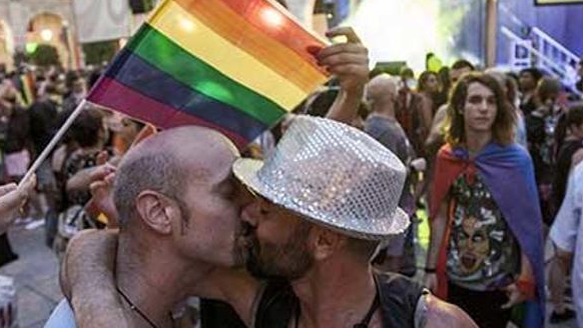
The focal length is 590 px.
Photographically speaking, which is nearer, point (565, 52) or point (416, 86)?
point (416, 86)

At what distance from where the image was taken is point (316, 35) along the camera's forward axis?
6.44ft

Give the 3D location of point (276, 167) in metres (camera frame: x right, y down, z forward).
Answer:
(-0.03, 0.01, 1.36)

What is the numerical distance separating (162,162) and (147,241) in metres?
0.21

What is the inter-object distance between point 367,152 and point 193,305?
2766 millimetres

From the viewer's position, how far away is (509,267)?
314 cm

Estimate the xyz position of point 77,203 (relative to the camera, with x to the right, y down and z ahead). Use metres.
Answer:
(-1.33, 0.25, 3.68)

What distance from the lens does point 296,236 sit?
1.41m

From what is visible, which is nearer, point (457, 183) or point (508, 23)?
point (457, 183)

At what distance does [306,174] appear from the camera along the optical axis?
4.31 ft

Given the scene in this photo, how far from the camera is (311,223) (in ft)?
4.59

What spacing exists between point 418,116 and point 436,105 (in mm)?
302

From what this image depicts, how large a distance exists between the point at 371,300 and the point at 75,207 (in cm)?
276

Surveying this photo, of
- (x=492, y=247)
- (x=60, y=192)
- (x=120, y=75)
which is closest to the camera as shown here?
(x=120, y=75)

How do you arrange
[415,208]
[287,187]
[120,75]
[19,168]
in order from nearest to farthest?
[287,187], [120,75], [415,208], [19,168]

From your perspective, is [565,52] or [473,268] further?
[565,52]

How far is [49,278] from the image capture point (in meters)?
6.04

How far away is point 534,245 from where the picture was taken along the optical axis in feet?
10.2

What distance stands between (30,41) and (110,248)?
4174 centimetres

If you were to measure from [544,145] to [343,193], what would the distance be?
4.92 metres

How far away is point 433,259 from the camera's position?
335 centimetres

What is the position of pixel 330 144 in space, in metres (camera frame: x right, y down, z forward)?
(0.09, -0.04, 1.33)

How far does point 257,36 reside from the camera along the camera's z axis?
1.86 m
